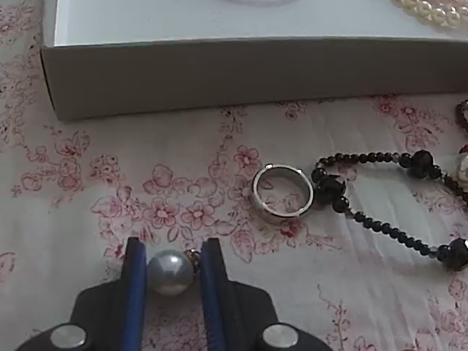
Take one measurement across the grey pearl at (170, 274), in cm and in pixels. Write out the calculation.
True size ≈ 1.3 cm
Edges: (170, 249), (170, 296)
Size in pixels = 296 − 249 = 47 px
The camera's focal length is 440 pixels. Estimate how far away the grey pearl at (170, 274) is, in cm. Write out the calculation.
Depth = focal length × true size / size in pixels = 440 × 1.3 / 47 = 12.2 cm
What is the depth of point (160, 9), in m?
0.209
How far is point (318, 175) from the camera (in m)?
0.145
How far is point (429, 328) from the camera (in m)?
0.113
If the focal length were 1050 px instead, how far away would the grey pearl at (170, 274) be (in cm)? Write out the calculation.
Depth = focal length × true size / size in pixels = 1050 × 1.3 / 47 = 29.0 cm
